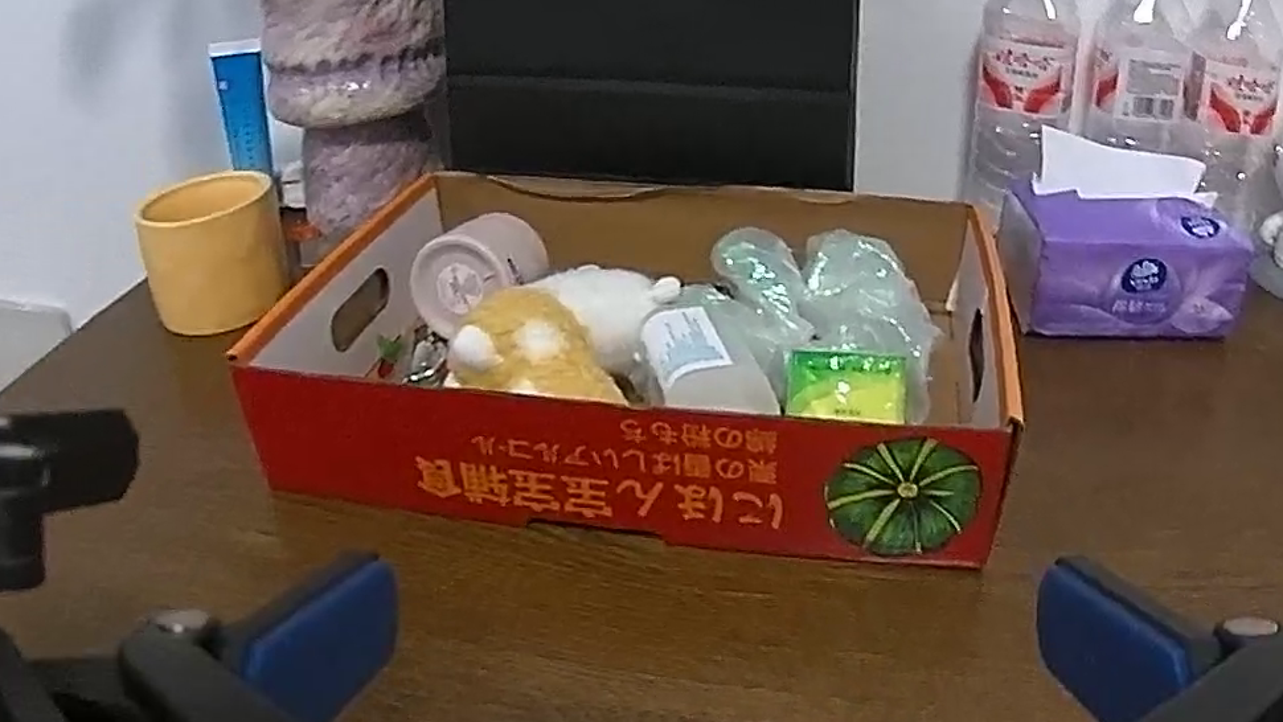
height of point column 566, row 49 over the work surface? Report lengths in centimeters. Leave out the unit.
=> 14.6
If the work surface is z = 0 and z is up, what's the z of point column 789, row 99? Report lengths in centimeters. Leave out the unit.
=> 12.1
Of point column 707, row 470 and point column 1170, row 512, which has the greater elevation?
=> point column 707, row 470
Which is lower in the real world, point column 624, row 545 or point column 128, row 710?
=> point column 624, row 545
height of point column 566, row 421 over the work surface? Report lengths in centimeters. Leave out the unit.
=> 6.3
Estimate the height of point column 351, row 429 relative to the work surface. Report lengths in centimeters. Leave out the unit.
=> 4.6
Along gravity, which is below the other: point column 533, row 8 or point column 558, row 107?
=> point column 558, row 107
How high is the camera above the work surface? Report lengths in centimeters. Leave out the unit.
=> 27.1
